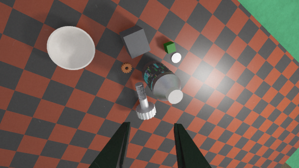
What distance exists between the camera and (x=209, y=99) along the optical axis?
544 mm

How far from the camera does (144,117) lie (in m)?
0.442

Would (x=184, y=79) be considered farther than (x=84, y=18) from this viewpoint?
Yes

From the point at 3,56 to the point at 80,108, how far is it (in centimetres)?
17.7

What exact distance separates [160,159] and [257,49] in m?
0.438

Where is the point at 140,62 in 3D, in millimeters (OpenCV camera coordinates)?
(-20, -50, 427)

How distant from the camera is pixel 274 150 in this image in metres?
0.792

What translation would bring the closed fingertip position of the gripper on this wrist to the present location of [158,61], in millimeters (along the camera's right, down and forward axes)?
(20, -77, 324)

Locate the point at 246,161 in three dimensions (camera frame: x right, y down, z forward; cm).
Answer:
(39.7, 31.7, 75.5)

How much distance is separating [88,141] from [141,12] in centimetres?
34.0

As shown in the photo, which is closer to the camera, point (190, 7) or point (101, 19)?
point (101, 19)

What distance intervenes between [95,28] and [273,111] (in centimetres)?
66.5

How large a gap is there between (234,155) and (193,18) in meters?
0.560

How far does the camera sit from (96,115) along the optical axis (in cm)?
45.0

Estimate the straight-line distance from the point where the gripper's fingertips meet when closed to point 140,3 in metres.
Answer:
0.326

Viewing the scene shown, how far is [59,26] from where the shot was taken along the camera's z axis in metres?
0.346

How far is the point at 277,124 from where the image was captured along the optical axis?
71.3 centimetres

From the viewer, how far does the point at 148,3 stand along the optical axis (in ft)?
1.242

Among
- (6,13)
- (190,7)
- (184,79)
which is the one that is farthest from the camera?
(184,79)

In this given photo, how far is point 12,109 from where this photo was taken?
1.256ft

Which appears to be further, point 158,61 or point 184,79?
point 184,79

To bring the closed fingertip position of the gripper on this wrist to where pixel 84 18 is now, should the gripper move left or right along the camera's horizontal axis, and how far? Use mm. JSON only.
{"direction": "left", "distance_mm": 126}

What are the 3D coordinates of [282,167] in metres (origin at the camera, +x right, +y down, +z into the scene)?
(1.247, 0.784, 1.723)

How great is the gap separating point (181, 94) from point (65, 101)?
10.18 inches

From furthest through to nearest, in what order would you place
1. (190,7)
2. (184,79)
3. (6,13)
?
(184,79)
(190,7)
(6,13)

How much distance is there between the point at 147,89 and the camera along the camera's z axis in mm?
464
